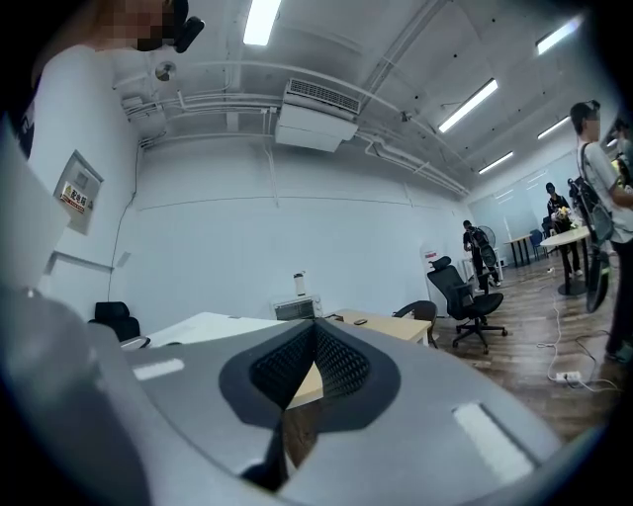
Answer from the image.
Question: closer one? point (356, 316) / the table at (381, 324)
Answer: the table at (381, 324)

Question: Tell me the distance from the camera to point (238, 278).
Answer: 1.33 m

Question: Can you tell how far point (186, 228) is from the camera?
Answer: 1.25 m

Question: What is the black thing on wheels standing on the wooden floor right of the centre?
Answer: An office chair

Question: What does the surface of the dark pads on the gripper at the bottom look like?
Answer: They have a textured, grid-like pattern of small raised bumps.

Question: Estimate the distance that separates point (396, 303) and the table at (381, 324).
Answer: 1.20 m

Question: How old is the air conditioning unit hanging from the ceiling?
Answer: I can't tell its age from the photo.

